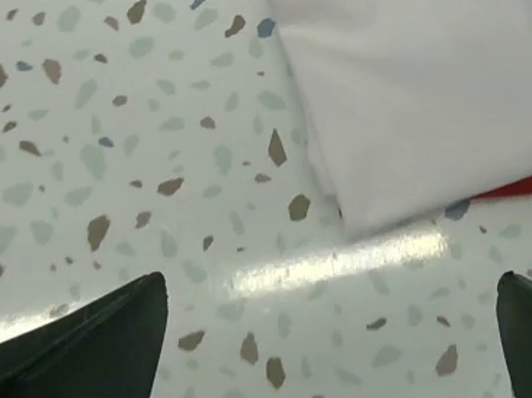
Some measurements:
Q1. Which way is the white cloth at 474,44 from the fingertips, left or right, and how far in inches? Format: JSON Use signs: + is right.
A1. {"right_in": 3.5}

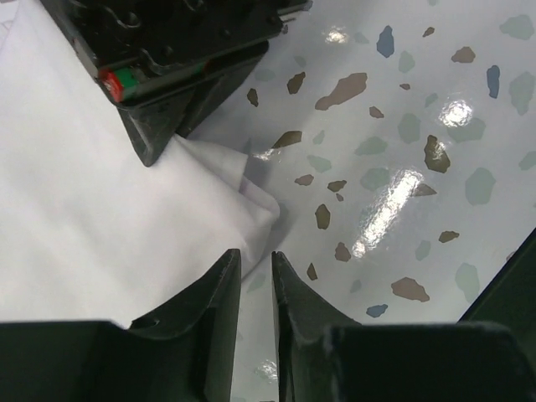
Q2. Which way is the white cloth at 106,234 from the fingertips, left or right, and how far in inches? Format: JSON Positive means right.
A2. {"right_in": -3.4}

